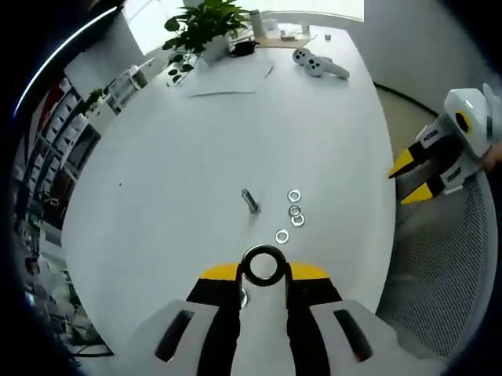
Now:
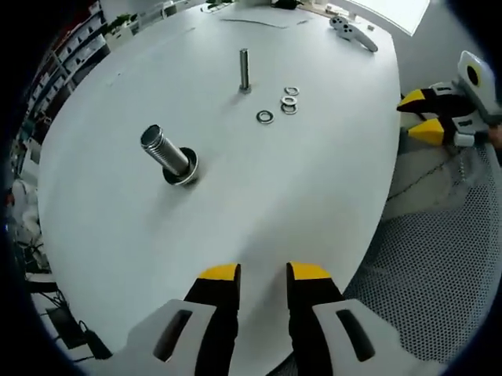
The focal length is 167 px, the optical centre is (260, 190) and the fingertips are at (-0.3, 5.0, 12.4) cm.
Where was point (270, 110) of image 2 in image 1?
[283, 229]
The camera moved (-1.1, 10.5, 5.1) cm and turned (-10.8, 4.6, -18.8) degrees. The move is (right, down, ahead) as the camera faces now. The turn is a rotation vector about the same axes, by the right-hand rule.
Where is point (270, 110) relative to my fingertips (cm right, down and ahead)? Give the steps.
In image 1: (283, 229)
Lens distortion: too large to triangulate
Estimated depth ≈ 17.5 cm
Right of the camera ≈ 1.1 cm
Down from the camera ≈ -9.3 cm
Offset = (right, down, depth) - fingertips = (1.1, -9.3, 17.5) - (-0.3, 5.0, 12.4) = (1.4, -14.3, 5.1) cm
Is that point where the fingertips would close? no
